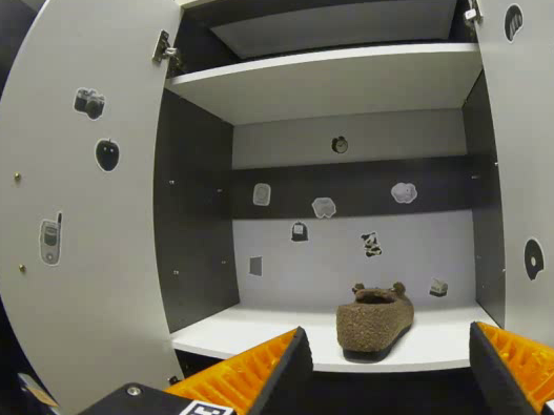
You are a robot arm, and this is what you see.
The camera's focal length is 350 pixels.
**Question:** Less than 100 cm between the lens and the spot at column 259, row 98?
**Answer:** Yep.

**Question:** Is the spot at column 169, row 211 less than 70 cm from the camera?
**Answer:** Yep.

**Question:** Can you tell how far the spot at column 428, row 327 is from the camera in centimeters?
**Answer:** Roughly 46.6 cm from the viewpoint.

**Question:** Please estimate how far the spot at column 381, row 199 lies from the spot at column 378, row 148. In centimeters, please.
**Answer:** I'd say 11.5 cm.

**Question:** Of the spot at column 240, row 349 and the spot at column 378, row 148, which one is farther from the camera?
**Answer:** The spot at column 378, row 148 is more distant.

